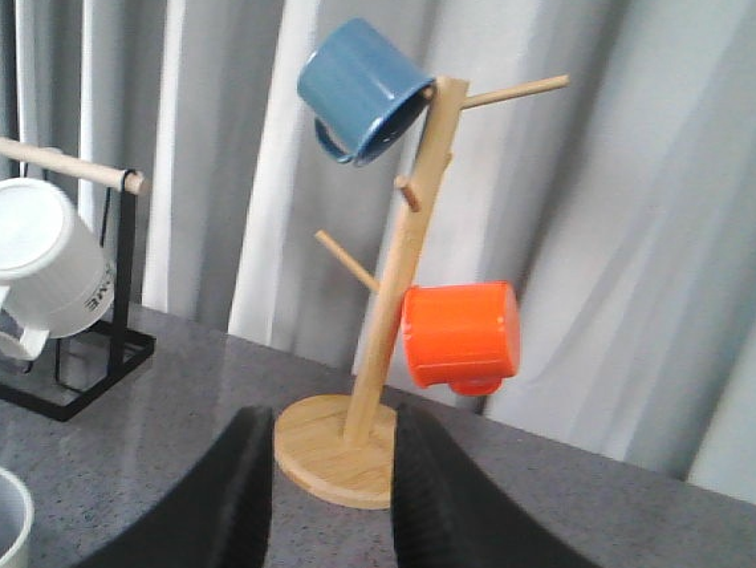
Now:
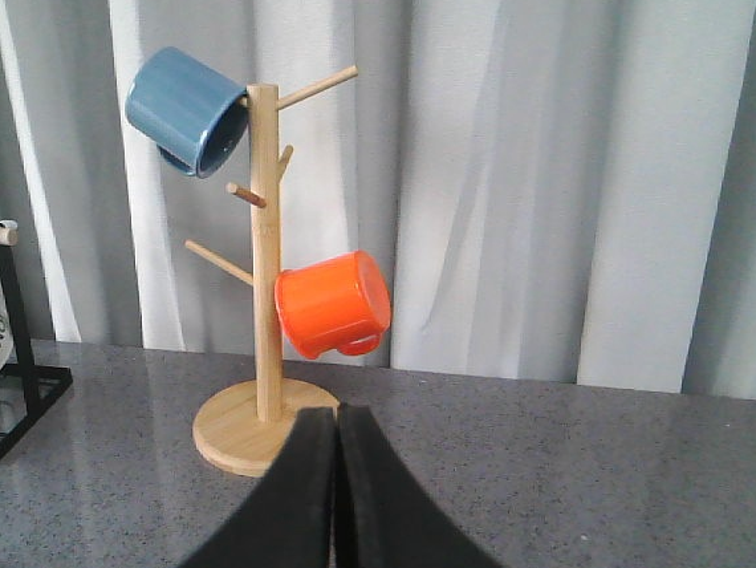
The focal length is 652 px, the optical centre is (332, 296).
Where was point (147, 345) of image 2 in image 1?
[232, 332]
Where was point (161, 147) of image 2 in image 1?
[321, 125]
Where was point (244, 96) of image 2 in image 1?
[430, 87]
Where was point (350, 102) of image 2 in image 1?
[523, 120]
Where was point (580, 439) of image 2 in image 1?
[696, 548]
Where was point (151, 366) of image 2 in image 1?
[234, 355]
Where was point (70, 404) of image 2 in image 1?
[148, 375]
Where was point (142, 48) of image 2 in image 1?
[318, 18]
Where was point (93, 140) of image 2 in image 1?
[231, 106]
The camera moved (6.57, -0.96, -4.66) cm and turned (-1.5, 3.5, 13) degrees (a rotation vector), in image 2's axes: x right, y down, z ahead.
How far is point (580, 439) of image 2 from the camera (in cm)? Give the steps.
In image 1: (696, 548)
Lens distortion: small
Corrected for the turn = (696, 548) rotated by (1.5, -3.5, -13) degrees = (686, 441)
Parallax in x = 686 - 580 = 106 px
Pixels from centre = 686 - 332 = 354 px
Depth = (focal length × move right - pixels from centre × move ahead) / parallax = (652 × 6.57 - 354 × (-4.66)) / 106 = (4283.64 - (-1649.64)) / 106 = 5933.28 / 106 = 56.0 cm
